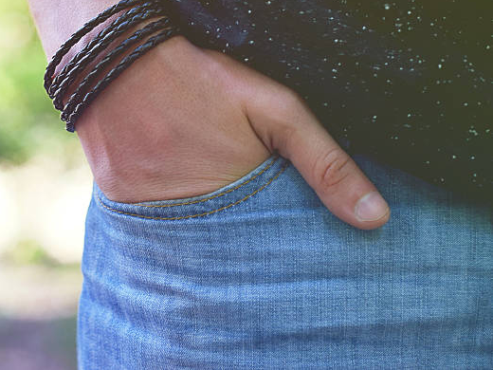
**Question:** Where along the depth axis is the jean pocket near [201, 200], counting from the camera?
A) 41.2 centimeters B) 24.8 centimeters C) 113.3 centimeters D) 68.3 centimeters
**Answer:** A

